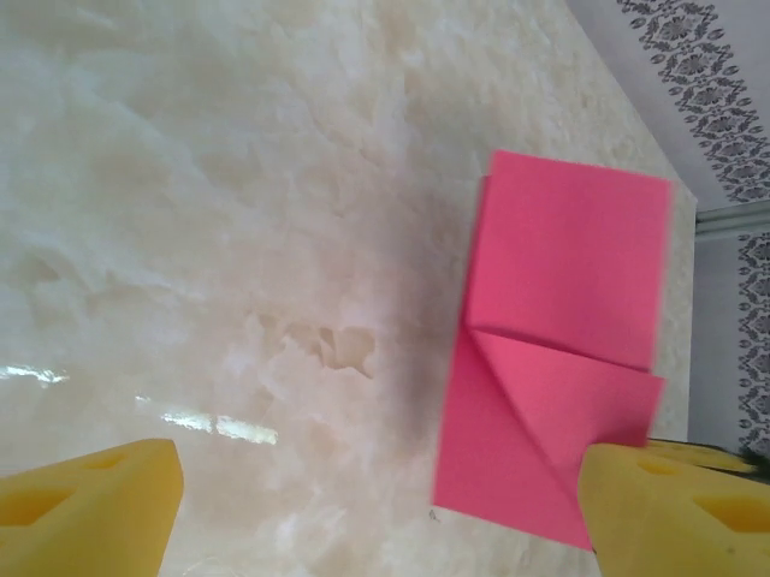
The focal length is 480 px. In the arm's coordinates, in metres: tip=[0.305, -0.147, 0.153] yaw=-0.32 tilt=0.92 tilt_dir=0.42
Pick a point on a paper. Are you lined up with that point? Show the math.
Paper: at (551, 379)
Where the gripper would land, going straight down: (141, 399)
Gap right in the image ≈ 0.137 m
Gap up in the image ≈ 0.010 m
Image right, in the arm's axes = (cos(yaw), sin(yaw)) = (cos(-0.32), sin(-0.32)) = (0.949, -0.315)
Image up, in the arm's axes = (-sin(yaw), cos(yaw)) = (0.315, 0.949)
Move = gap right × image right + gap up × image up = 0.137 × (0.949, -0.315) + 0.010 × (0.315, 0.949) = (0.133, -0.034) m
New position = tip + move = (0.305, -0.147) + (0.133, -0.034) = (0.438, -0.181) m
Distance to move = √(0.133² + (-0.034)²) = 0.137 m
Lined up (within 0.02 m)? 0.137 ≥ 0.02, so no
